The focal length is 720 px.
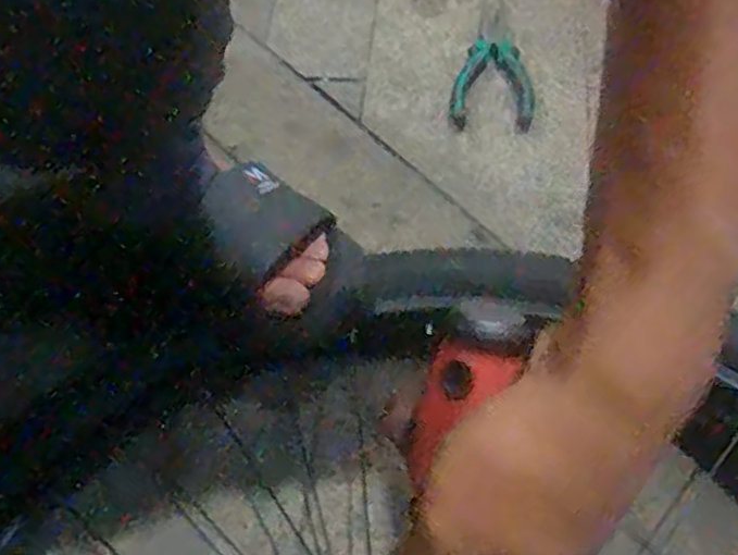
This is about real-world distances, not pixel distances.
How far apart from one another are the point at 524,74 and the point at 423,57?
0.09 metres

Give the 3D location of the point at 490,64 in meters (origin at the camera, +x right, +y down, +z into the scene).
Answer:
(0.109, -0.191, 0.640)

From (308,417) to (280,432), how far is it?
0.02 metres

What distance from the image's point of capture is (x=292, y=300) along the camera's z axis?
19.41 inches

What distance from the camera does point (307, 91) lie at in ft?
2.15

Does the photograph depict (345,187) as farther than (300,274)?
Yes

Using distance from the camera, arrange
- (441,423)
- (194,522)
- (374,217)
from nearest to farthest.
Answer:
(441,423), (194,522), (374,217)

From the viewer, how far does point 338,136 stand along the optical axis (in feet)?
2.07

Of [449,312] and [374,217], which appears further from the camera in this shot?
[374,217]

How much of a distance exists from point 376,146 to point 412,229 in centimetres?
9.0

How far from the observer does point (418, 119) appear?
0.63m

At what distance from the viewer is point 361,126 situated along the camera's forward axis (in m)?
0.63

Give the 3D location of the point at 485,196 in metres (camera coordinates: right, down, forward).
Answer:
(0.096, -0.067, 0.589)

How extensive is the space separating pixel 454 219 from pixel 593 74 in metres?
0.20

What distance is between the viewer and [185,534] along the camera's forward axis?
0.48 meters

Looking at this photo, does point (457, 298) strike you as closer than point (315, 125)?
Yes

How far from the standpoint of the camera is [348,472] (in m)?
0.49

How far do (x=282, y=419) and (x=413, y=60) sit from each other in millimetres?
352

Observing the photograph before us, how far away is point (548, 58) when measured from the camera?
25.46 inches

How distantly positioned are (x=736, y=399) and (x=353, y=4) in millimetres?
501

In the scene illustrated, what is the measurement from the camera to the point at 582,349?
0.19 m

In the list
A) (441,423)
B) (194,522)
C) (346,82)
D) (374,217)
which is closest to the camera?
(441,423)

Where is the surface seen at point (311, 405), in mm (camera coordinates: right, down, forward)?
(-40, 89, 502)
